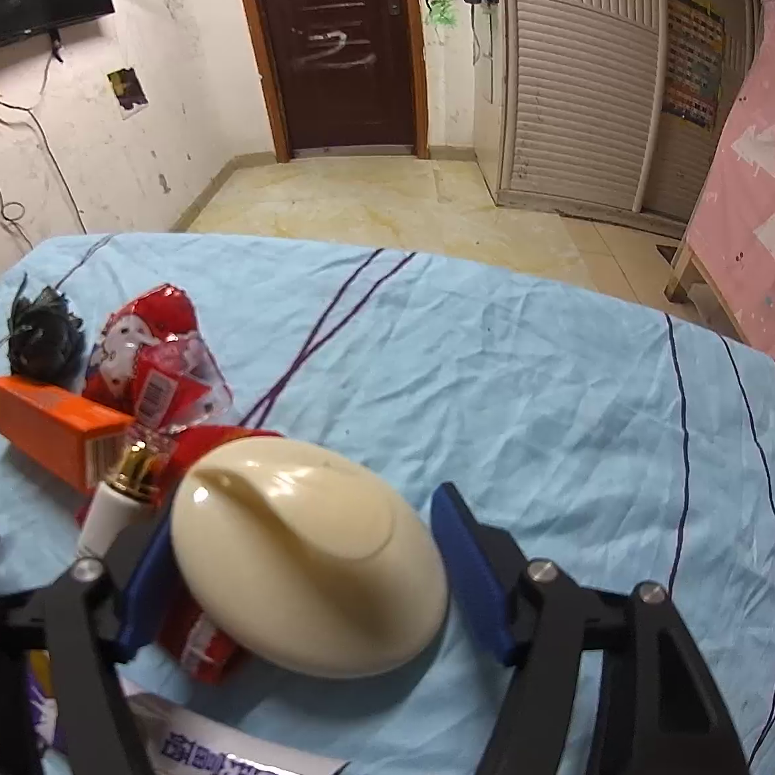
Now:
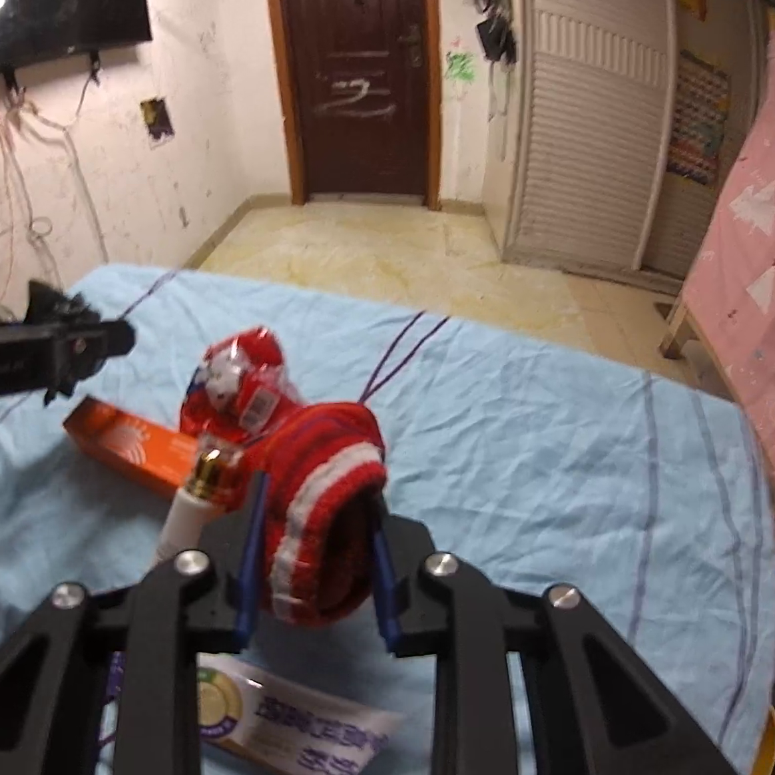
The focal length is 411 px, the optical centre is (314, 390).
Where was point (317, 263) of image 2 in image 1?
[304, 218]
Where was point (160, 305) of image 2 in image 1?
[88, 274]
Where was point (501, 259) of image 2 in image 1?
[495, 203]
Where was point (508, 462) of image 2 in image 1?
[491, 440]
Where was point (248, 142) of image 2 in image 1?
[226, 103]
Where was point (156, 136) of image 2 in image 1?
[127, 106]
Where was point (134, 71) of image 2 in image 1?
[98, 44]
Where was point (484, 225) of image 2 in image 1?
[476, 169]
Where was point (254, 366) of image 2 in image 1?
[157, 337]
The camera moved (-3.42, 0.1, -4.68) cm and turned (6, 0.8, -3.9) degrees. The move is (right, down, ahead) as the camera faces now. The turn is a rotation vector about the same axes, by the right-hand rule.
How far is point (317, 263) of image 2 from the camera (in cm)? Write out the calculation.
In image 1: (304, 218)
Lens distortion: too large to triangulate
Depth ≈ 182.9 cm
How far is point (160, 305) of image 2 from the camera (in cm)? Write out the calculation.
In image 1: (88, 274)
Lens distortion: too large to triangulate
Depth ≈ 29.3 cm
